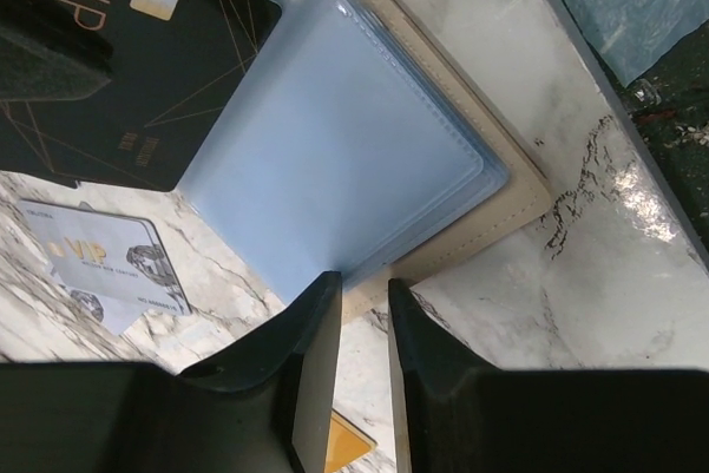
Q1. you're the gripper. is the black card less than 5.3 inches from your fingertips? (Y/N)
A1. Y

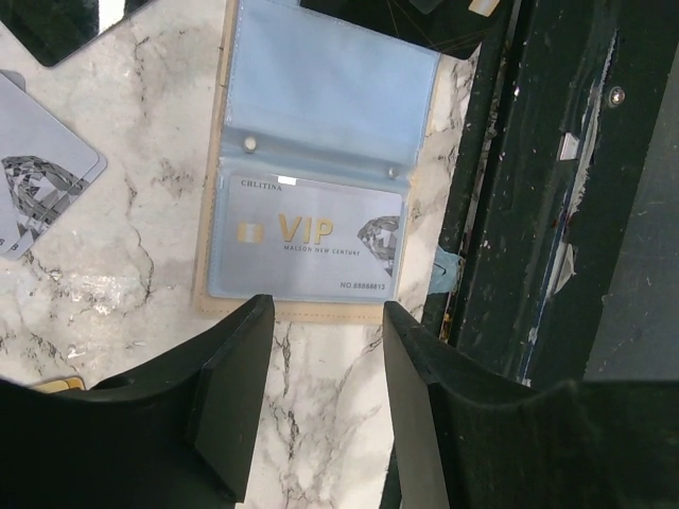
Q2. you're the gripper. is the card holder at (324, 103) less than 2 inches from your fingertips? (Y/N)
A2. N

